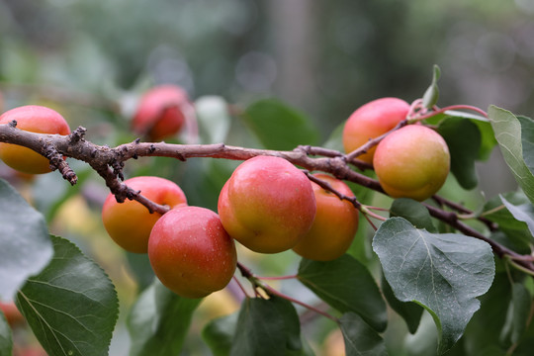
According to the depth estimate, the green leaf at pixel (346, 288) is 42.1 cm from the camera.
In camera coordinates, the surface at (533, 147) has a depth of 40.2 cm.
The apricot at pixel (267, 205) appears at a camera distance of 35.1 cm.
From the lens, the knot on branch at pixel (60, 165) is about 34.7 cm away.
